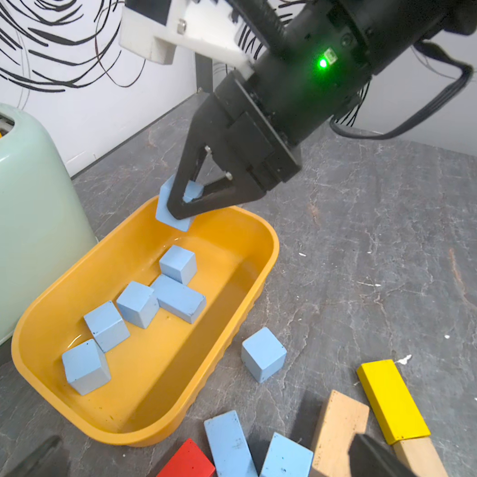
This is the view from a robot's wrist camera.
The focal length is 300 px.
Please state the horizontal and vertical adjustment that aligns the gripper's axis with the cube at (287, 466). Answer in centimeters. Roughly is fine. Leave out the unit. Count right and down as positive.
[6, 13]
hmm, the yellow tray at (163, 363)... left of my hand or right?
left
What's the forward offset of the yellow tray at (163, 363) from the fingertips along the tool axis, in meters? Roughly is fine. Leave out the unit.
0.16
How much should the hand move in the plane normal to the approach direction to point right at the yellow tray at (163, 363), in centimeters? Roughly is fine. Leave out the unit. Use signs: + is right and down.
[-4, 12]
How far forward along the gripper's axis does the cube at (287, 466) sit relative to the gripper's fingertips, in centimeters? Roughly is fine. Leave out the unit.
7
